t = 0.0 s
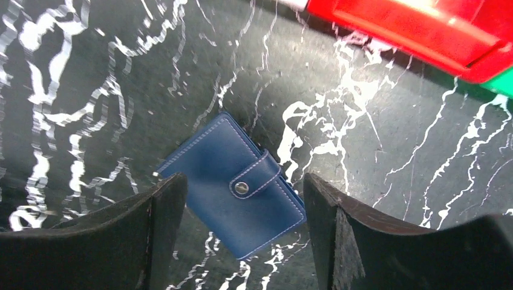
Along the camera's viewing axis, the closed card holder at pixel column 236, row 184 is 196 mm out.
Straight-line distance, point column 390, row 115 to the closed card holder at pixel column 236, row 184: 129 mm.
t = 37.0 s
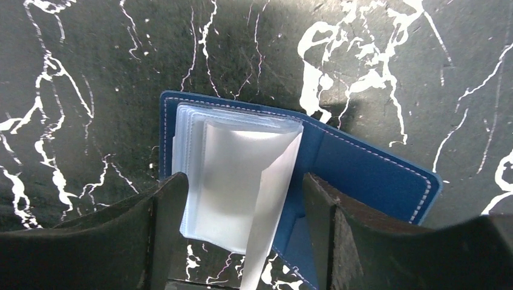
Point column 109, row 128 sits 165 mm from the camera.
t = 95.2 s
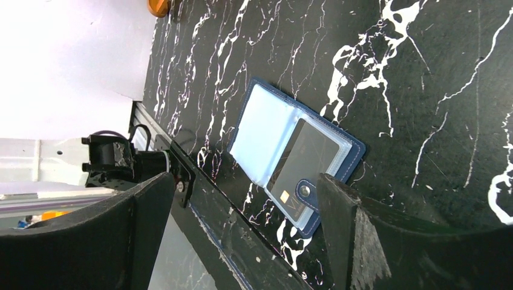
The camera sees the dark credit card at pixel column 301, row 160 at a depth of 246 mm.
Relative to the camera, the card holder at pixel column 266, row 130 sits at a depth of 282 mm.
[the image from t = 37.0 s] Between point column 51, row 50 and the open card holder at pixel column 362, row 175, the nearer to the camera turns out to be the open card holder at pixel column 362, row 175.
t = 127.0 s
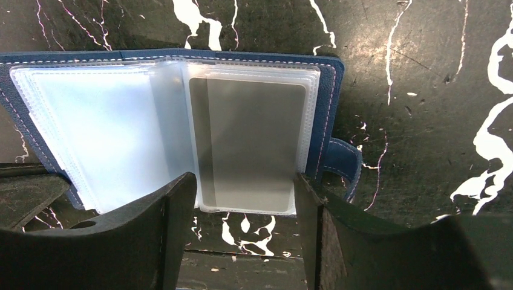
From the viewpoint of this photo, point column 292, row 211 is 164 mm away.
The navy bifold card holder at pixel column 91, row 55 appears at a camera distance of 114 mm.
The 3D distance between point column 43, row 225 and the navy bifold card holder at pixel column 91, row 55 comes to 188 mm.
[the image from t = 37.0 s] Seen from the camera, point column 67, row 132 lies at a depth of 167 mm.
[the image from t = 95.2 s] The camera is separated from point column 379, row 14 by 205 mm.
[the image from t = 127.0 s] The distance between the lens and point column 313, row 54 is 117 mm.
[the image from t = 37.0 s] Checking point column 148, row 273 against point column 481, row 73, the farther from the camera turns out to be point column 481, row 73.
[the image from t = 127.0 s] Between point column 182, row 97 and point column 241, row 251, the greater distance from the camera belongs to point column 241, row 251.
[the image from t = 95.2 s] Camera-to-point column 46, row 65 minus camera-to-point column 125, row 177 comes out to 155 mm.
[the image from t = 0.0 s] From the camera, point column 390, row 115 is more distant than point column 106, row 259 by 131 mm.
